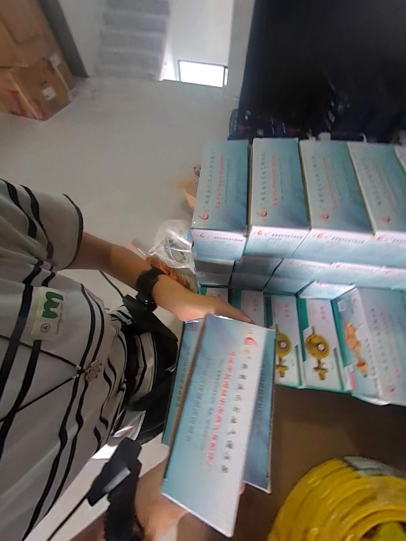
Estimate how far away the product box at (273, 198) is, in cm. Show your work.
Opposite edges: (283, 138), (276, 256)
True size ~ 19.5 cm
Size in pixels = sqrt((283 - 276)**2 + (256 - 138)**2) = 118 px
Focal length ~ 180 px
Depth = focal length * true size / size in pixels = 180 * 19.5 / 118 = 29.7 cm
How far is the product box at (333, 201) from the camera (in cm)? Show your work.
Opposite edges: (337, 141), (332, 262)
True size ~ 19.6 cm
Size in pixels = sqrt((337 - 332)**2 + (262 - 141)**2) = 121 px
Depth = focal length * true size / size in pixels = 180 * 19.6 / 121 = 29.2 cm
